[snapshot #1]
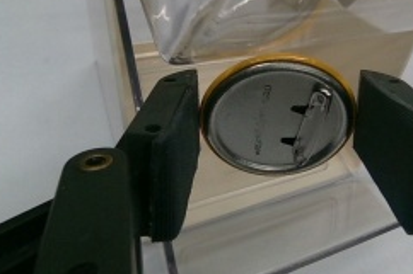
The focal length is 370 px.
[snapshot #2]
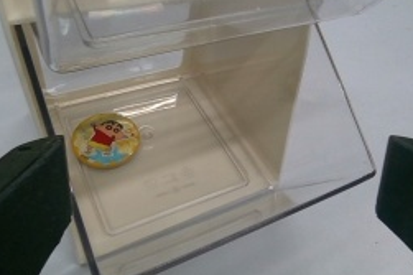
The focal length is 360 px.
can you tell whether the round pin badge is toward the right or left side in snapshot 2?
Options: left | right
left
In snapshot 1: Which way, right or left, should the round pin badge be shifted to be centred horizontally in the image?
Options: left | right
left
